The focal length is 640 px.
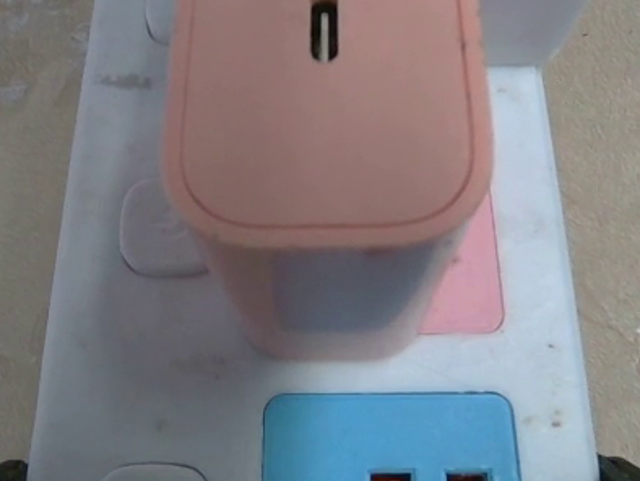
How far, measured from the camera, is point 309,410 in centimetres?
8.8

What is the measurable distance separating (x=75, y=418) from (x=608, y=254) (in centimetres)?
12.3

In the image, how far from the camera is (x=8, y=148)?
18.9 centimetres

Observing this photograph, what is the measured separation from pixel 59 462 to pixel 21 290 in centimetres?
10.3

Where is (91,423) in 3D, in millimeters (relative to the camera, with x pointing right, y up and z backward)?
(-33, -26, -89)

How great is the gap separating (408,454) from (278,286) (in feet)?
0.124

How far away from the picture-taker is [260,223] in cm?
5.2

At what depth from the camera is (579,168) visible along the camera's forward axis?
158 millimetres

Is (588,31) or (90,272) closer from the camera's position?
(90,272)

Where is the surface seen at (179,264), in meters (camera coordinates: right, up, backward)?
(-0.022, -0.004, -0.097)

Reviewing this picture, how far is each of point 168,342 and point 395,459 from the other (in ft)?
0.121

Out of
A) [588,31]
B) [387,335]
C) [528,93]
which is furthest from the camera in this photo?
[588,31]

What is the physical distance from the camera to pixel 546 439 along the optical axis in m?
0.085

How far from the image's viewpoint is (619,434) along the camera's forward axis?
0.141 m

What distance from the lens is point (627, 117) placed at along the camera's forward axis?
0.159 meters

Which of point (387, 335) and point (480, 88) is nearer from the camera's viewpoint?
point (480, 88)

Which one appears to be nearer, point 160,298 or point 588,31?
point 160,298

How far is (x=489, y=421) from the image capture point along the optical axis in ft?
0.281

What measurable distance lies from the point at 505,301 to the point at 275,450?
40 millimetres

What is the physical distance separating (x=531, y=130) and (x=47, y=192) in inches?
5.45

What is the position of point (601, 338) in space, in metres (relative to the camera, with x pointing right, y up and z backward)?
(0.065, -0.023, -0.147)

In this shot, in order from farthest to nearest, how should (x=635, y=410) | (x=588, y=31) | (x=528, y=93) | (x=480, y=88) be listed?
(x=588, y=31)
(x=635, y=410)
(x=528, y=93)
(x=480, y=88)

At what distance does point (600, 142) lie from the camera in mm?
159
